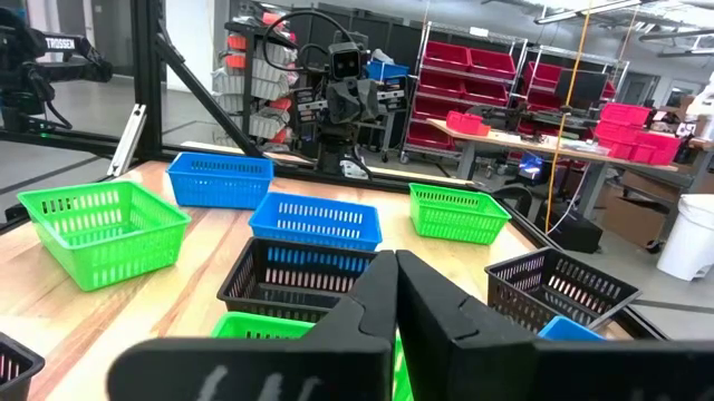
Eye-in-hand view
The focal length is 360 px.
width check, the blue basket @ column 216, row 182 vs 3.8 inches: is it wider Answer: yes
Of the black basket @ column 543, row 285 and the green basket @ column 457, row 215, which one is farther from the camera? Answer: green basket
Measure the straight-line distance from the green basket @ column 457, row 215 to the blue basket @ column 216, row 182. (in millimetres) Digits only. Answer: 362
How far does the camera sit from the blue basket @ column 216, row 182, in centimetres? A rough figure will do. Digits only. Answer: 53
